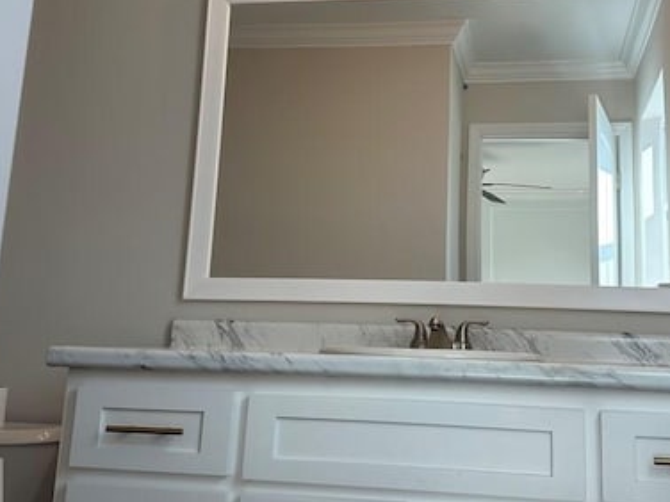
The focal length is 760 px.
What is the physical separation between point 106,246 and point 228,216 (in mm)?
370

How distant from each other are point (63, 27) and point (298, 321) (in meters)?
1.19

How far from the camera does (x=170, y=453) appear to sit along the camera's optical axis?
1.50 meters

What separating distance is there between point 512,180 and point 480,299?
34cm

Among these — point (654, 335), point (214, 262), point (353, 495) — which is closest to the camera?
point (353, 495)

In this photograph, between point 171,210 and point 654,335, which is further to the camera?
point 171,210

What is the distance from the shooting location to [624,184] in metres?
1.96

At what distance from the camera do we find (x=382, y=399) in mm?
1417

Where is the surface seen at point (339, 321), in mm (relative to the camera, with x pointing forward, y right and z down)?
(2073, 16, 187)

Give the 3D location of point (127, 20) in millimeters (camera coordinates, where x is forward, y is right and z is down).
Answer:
(2349, -631, -708)

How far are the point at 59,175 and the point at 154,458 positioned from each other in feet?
3.71

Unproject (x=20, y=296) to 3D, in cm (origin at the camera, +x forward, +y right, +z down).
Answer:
(230, -90, 12)

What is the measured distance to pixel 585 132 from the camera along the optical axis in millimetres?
1994

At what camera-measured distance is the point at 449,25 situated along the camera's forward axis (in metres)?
2.10

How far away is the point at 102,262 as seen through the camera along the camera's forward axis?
2262mm

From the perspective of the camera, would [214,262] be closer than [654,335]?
No

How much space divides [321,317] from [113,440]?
69cm

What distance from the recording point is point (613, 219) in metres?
1.94

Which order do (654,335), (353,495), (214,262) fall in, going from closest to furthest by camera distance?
(353,495)
(654,335)
(214,262)

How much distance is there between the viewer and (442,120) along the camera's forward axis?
2085 millimetres

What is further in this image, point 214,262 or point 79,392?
point 214,262

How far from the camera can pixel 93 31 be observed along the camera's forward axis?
2366 millimetres

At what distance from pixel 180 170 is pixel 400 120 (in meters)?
0.65
